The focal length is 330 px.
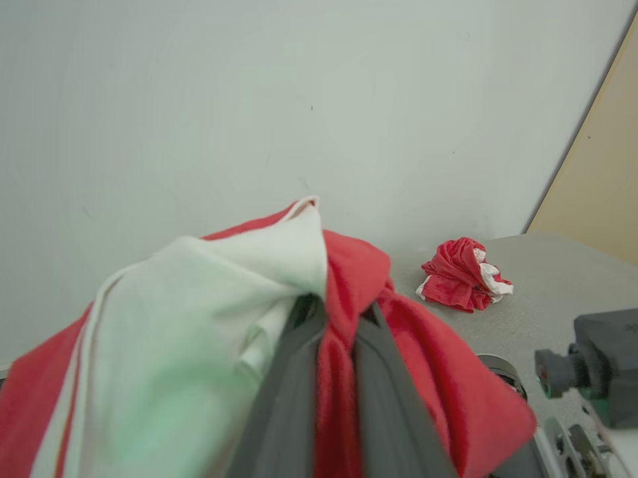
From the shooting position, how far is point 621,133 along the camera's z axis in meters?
1.302

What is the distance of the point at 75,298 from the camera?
606 millimetres

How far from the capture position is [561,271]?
751 millimetres

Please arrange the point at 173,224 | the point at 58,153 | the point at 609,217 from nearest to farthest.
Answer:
the point at 58,153
the point at 173,224
the point at 609,217

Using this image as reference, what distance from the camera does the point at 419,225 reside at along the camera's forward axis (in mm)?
1121

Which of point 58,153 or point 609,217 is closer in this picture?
point 58,153

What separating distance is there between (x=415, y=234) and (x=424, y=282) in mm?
581

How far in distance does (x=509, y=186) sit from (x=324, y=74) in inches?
41.65

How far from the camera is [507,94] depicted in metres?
1.065

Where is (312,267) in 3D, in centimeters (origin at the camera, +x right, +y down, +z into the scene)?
(-0.2, 0.8, 8.8)

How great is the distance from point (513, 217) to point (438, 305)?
1220mm

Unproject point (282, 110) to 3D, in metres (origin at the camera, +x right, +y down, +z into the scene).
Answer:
(-0.073, -0.262, 0.671)

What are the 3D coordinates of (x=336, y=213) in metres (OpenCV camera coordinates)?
(0.049, -0.069, 0.881)

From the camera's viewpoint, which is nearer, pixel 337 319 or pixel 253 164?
pixel 337 319

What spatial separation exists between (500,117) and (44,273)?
51.84 inches

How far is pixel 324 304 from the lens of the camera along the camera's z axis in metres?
0.085

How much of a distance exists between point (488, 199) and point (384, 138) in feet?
2.289

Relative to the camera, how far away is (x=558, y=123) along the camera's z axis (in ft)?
4.441

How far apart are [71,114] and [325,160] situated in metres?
0.488

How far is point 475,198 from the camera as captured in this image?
4.096ft

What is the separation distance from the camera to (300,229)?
0.100m

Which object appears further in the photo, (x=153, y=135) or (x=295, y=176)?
(x=295, y=176)

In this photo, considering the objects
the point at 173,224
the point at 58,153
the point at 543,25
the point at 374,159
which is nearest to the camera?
the point at 58,153
